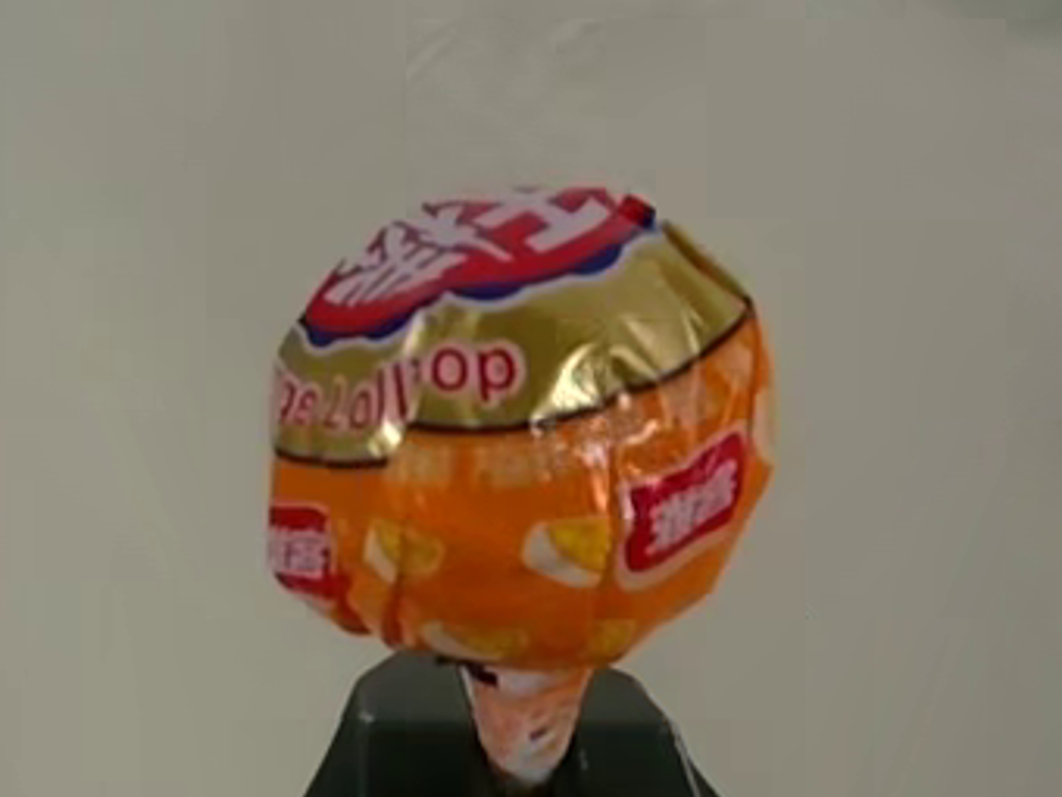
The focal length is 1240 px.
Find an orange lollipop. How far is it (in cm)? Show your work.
Pixel: (516, 432)
Endpoints: (273, 429), (766, 429)
Apparent size = 766 - 273 = 493 px
Physical size: about 2.8 cm
Depth = focal length * physical size / apparent size = 1240 * 2.8 / 493 = 7.0 cm
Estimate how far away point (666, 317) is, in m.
0.068
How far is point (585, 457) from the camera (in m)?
0.065
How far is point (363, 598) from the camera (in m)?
0.069
